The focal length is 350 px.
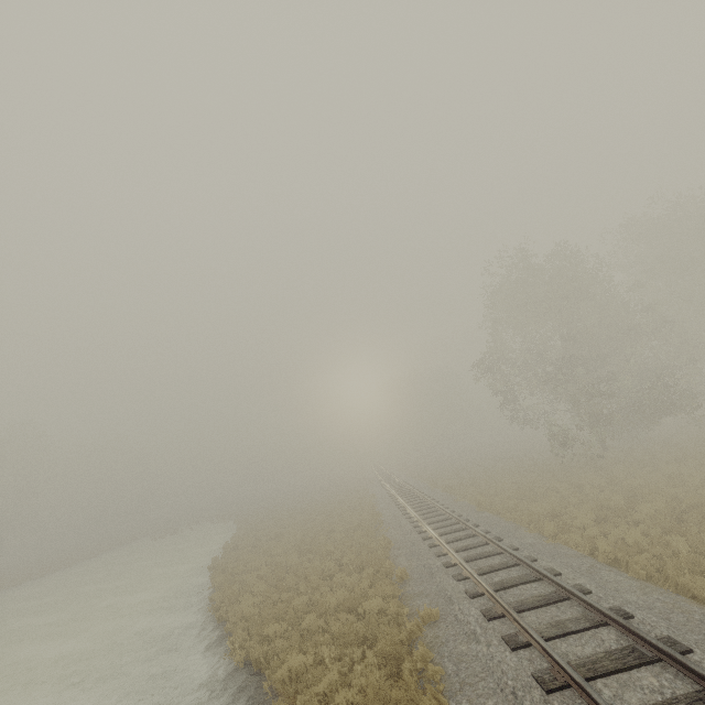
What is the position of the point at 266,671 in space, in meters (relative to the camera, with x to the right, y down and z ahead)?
(-2.19, 8.06, 8.91)

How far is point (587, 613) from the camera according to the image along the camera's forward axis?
7.23 metres

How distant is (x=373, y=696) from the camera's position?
6875 millimetres

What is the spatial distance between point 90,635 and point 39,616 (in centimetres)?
1038

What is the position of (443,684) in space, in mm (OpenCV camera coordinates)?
(1650, 6029, 6398)

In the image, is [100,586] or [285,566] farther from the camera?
[100,586]

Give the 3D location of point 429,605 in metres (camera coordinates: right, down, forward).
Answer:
(2.08, 6.86, 9.57)

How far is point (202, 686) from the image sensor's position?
9.45m

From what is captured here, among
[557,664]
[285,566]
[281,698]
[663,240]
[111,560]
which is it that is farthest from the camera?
[111,560]

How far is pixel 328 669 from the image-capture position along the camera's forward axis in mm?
8336

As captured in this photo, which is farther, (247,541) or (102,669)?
(247,541)

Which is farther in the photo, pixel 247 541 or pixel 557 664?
pixel 247 541

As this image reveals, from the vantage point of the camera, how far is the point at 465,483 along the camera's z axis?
29.3m

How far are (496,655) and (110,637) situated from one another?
55.6ft

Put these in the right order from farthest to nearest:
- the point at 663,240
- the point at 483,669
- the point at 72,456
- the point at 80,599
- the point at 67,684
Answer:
the point at 72,456
the point at 663,240
the point at 80,599
the point at 67,684
the point at 483,669

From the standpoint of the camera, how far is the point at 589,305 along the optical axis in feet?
95.4

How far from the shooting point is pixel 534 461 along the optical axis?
100 ft

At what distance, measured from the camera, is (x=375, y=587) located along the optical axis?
12086 mm

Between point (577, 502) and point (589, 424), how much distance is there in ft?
34.6

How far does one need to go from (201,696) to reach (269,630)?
2034 millimetres

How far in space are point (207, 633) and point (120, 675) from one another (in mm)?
2647

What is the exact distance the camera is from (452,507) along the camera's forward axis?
2000cm
